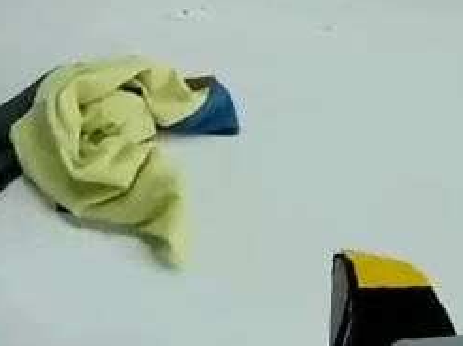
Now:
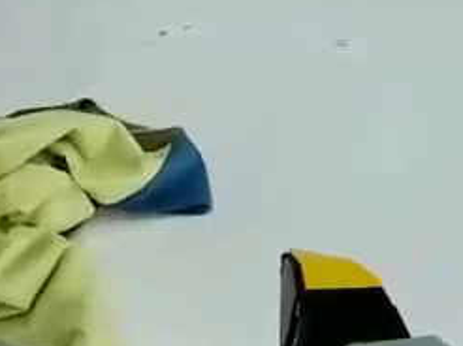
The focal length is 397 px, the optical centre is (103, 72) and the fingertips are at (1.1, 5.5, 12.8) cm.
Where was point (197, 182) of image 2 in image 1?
[229, 113]
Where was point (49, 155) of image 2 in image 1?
[127, 87]
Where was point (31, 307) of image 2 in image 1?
[130, 187]
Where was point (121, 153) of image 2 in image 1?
[176, 90]
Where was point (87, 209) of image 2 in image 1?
[153, 129]
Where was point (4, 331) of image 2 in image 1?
[105, 210]
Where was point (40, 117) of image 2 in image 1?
[112, 61]
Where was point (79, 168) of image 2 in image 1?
[149, 98]
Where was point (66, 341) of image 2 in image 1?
[160, 207]
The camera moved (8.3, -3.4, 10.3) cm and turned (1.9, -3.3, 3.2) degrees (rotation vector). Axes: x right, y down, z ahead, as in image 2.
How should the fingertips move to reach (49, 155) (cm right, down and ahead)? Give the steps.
Match in image 1: (127, 87)
Lens distortion: small
With the camera's turn undone = (127, 87) rotated by (-1.9, 3.3, -3.2) degrees = (151, 98)
Disparity in x = 151 − 49 = 102 px
Pixels from centre = 151 − 103 = 48 px
Depth = (focal length × move right − pixels from centre × move ahead) ÷ disparity = (397 × 8.3 − 48 × 10.3) ÷ 102 = (3295.1 − 494.4) ÷ 102 = 2800.7 ÷ 102 = 27.5 cm
Right of the camera = (x − centre x) × depth ÷ focal length = (49 − 103) × 27.5 ÷ 397 = -3.7 cm
Down from the camera = (y − centre y) × depth ÷ focal length = (155 − 72) × 27.5 ÷ 397 = 5.7 cm
From the fingertips = (right, down, depth) − fingertips = (-3.7, 5.7, 27.5) − (1.1, 5.5, 12.8) = (-4.8, 0.2, 14.7) cm
Between the fingers? no
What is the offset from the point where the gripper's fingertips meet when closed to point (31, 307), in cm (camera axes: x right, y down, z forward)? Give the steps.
Match in image 1: (130, 187)
Lens distortion: too large to triangulate
Depth by eye ≈ 19.2 cm
Right of the camera ≈ -4.0 cm
Down from the camera ≈ 13.1 cm
From the fingertips = (right, down, depth) − fingertips = (-4.0, 13.1, 19.2) − (1.1, 5.5, 12.8) = (-5.1, 7.6, 6.4) cm
Between the fingers? no
